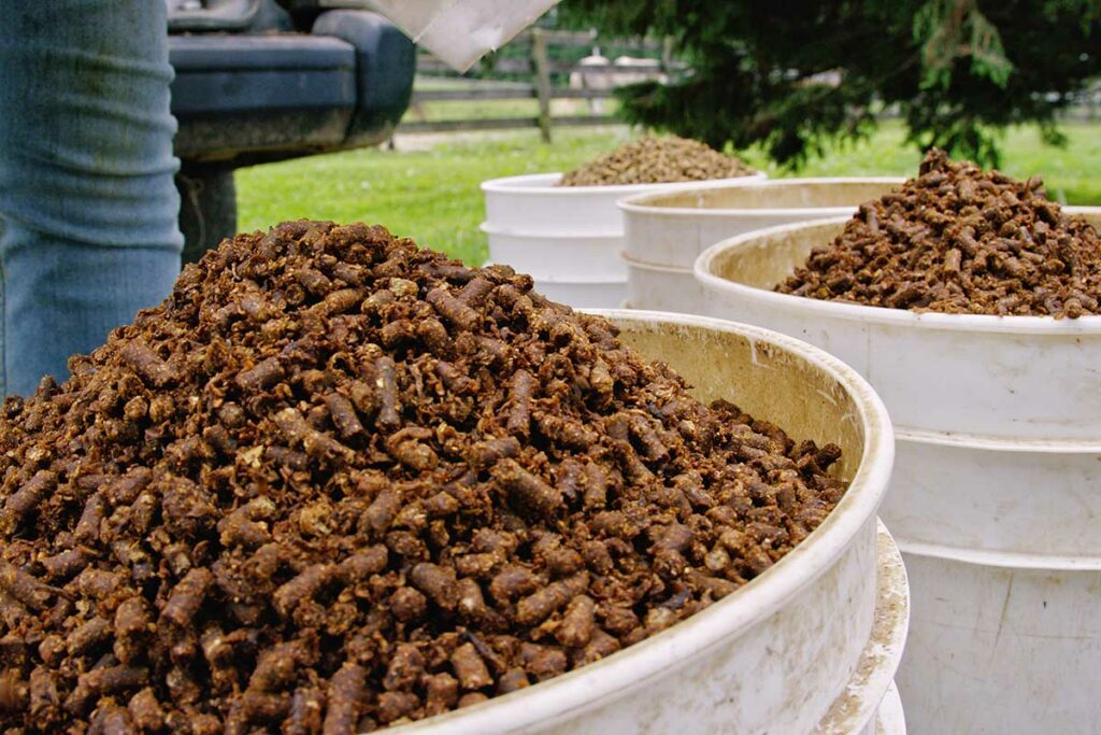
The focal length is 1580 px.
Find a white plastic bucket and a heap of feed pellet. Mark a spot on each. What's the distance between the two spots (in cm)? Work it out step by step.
White plastic bucket: at (569, 201), depth ≈ 170.6 cm
Heap of feed pellet: at (657, 165), depth ≈ 189.8 cm
Offset in the image plane ≈ 12.6 cm
Depth offset = 189.8 - 170.6 = 19.2 cm
Straight-line distance = √(offset in the image plane² + depth offset²) = √(12.6² + 19.2²) = 23.0 cm
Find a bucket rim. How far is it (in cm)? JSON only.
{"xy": [754, 212], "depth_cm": 144.6}
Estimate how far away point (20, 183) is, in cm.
115.6
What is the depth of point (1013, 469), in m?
1.11
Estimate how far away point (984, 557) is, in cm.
112.0
